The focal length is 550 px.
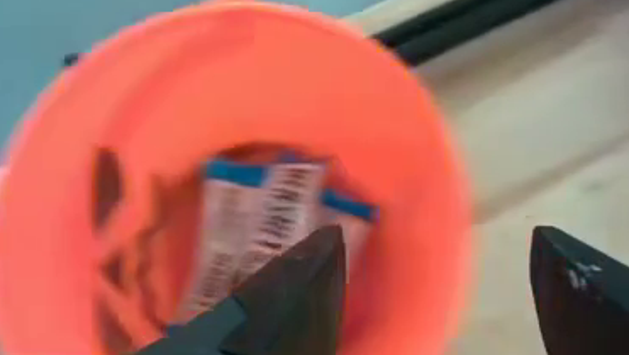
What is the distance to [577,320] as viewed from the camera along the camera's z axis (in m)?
0.08

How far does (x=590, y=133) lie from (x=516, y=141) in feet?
0.14

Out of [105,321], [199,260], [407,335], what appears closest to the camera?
[407,335]

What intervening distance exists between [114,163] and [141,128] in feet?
0.06

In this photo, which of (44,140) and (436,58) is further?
(436,58)

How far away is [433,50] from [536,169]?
0.09 m

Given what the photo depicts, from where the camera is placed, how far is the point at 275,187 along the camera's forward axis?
27.4cm

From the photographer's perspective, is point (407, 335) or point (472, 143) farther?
point (472, 143)

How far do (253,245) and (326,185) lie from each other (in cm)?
4.5

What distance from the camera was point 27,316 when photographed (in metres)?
0.18

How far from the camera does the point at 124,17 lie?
4.311 feet

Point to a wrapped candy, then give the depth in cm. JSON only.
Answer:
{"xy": [255, 226], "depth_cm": 26.9}

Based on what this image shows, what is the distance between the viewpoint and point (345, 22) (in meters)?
0.31

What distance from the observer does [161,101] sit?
0.732 ft

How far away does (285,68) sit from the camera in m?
0.22

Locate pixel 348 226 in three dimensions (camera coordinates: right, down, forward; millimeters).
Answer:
(17, 24, 269)

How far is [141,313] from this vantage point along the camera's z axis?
9.68 inches

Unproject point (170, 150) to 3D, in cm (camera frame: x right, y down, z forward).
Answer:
(-6.3, -1.2, 25.5)
